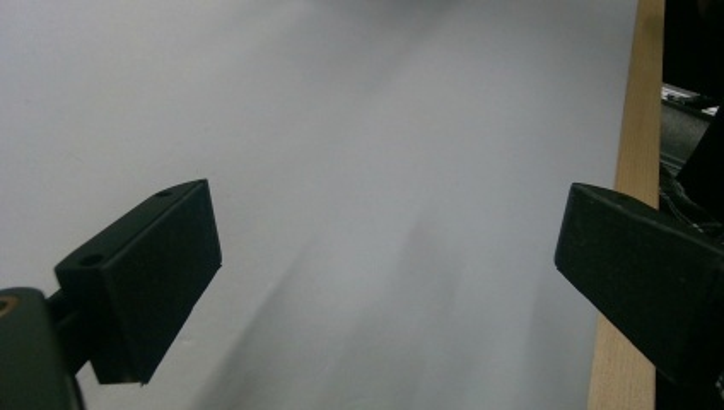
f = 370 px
Depth-wise, point (60, 159) or point (685, 284): which comes first? -> Point (685, 284), by the look of it.
closer one? point (629, 248) / point (296, 197) -> That would be point (629, 248).
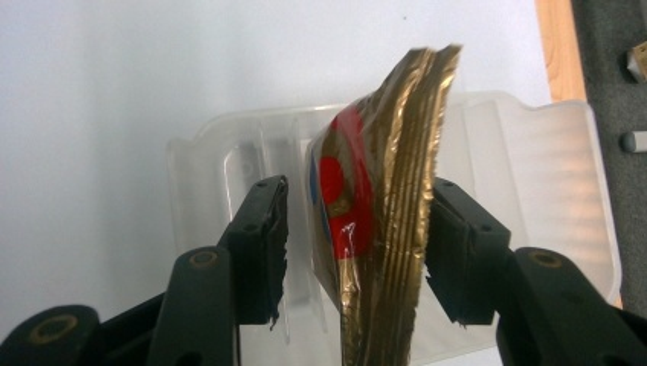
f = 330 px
closer one? point (34, 202) / point (510, 22) -> That would be point (34, 202).
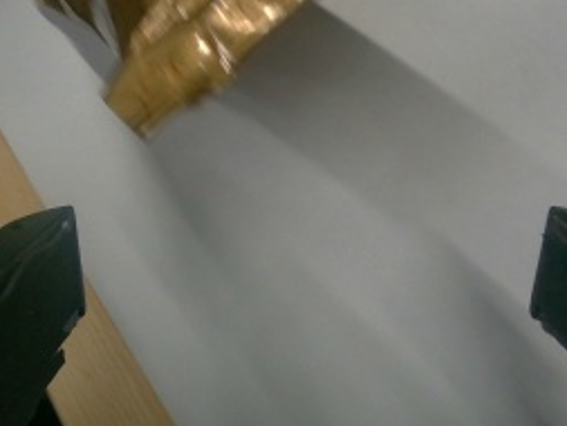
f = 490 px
closer one? point (337, 243) / point (81, 77) -> That would be point (337, 243).
